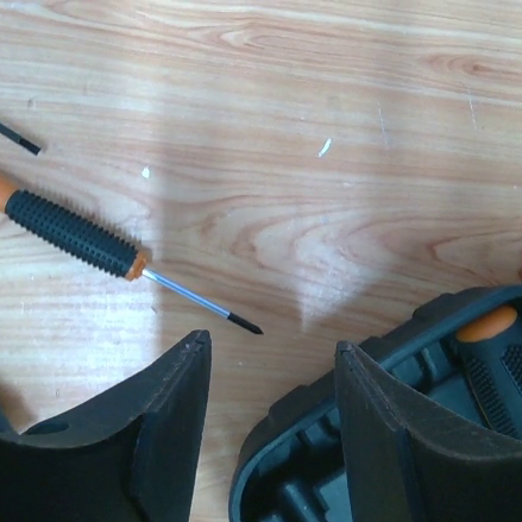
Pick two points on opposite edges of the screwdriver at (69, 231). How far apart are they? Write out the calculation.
Physical size: about 1.3 cm
Endpoints: (60, 249), (78, 215)
Apparent size = sqrt((78 - 60)^2 + (249 - 215)^2) = 38 px
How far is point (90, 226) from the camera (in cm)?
15.3
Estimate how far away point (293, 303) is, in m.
0.176
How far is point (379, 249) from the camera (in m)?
0.177
